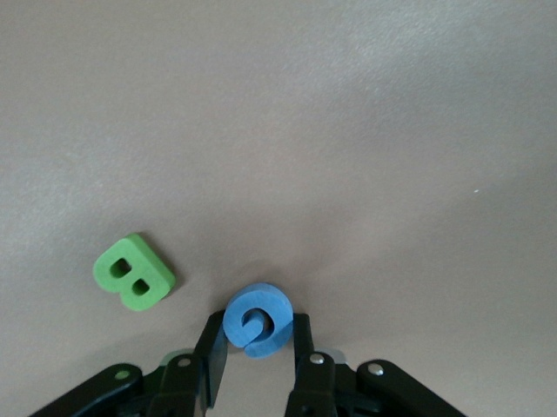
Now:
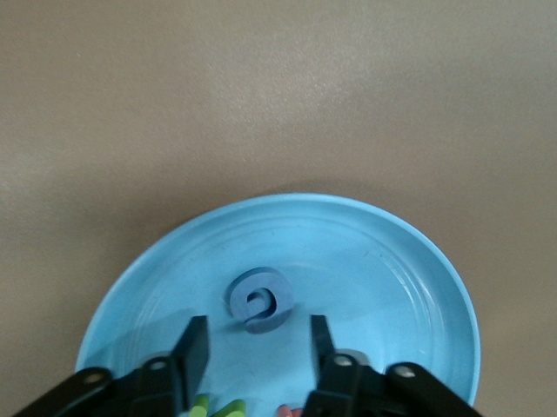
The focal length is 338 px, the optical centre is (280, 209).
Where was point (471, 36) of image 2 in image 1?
out of view
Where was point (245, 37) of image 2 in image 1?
out of view
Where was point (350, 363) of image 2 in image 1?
on the gripper
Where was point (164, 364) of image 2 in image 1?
on the gripper
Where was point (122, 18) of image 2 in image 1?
out of view
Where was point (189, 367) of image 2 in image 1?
on the gripper
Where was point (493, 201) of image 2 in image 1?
out of view
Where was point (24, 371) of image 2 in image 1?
out of view
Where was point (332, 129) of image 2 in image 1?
out of view
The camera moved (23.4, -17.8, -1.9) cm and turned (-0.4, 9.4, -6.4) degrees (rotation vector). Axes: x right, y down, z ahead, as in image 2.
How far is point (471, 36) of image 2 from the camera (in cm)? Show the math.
In image 1: out of view, so can't triangulate
Estimated depth: about 16.8 cm
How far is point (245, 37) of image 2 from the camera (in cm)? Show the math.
In image 1: out of view, so can't triangulate
Estimated depth: about 15.5 cm
